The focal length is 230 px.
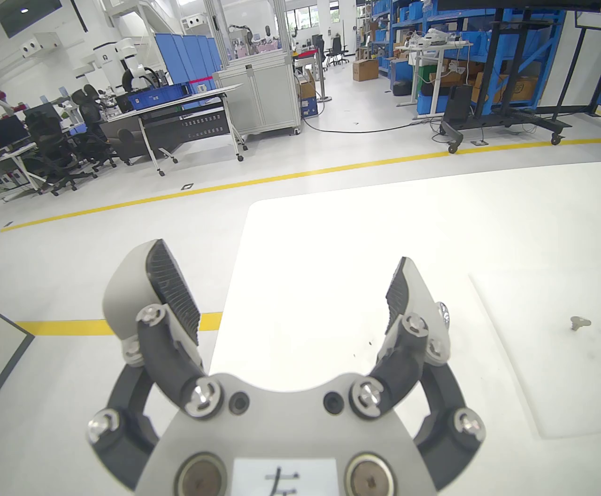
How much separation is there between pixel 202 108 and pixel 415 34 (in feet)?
8.677

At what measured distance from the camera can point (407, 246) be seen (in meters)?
0.368

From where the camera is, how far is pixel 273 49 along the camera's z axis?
104.41 inches

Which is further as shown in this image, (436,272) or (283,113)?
(283,113)

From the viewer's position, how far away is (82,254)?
1.868m

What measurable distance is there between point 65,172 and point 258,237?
453.6 cm

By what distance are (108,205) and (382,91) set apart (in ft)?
15.933

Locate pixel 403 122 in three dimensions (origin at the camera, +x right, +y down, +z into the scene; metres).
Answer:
(1.417, -1.613, 2.796)

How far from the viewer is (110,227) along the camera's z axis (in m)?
2.130

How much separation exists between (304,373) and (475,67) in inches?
141.02

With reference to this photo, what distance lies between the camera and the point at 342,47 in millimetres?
5913

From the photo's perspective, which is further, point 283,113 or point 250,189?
point 283,113

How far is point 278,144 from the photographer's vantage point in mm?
2953

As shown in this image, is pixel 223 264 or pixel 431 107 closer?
pixel 223 264

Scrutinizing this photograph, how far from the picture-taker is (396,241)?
0.379 m

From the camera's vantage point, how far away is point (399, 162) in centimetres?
210.7

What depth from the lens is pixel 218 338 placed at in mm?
310

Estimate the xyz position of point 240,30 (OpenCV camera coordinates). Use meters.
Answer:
(-0.613, -2.587, 2.507)

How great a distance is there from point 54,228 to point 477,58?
5.005 m

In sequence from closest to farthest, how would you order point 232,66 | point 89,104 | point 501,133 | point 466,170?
point 466,170 → point 501,133 → point 232,66 → point 89,104

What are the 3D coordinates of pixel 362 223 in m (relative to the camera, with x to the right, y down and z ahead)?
(0.134, -0.048, 0.425)

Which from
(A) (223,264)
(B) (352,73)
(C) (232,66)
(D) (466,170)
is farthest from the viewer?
(B) (352,73)

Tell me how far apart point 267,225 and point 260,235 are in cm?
2.9
